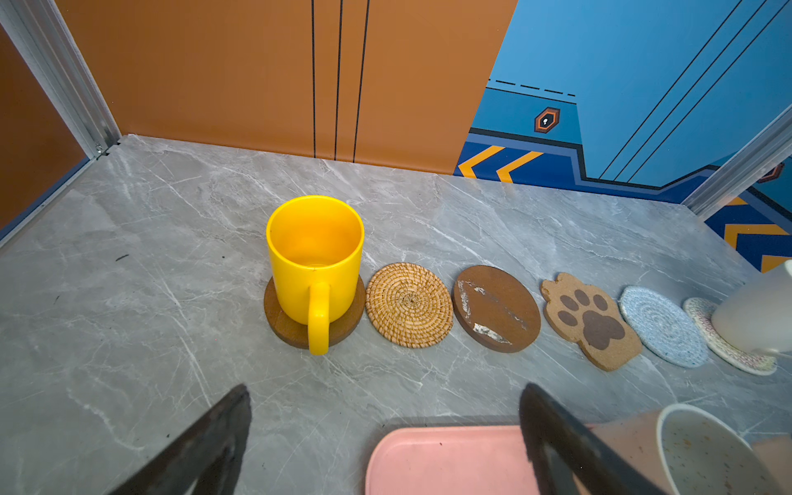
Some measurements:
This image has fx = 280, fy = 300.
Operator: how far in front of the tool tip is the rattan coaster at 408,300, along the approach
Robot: approximately 20.6 cm
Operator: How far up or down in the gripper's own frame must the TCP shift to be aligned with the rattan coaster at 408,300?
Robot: 11.8 cm down
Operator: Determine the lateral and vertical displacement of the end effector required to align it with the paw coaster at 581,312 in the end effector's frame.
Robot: 26.0 cm to the right, 15.1 cm down
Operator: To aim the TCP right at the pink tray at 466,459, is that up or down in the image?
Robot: down
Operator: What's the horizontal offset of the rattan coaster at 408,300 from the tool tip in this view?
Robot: 3.0 cm to the right
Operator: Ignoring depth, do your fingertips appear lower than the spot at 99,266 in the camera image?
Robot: yes
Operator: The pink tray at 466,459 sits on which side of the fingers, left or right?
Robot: right
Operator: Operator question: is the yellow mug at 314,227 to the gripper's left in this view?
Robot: yes
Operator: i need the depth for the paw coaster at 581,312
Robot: approximately 36.3 cm
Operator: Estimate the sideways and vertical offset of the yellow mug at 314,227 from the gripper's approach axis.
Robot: 6.8 cm to the left, 2.5 cm down
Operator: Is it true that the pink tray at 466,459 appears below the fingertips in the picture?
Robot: yes
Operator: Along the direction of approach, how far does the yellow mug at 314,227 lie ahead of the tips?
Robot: approximately 19.4 cm
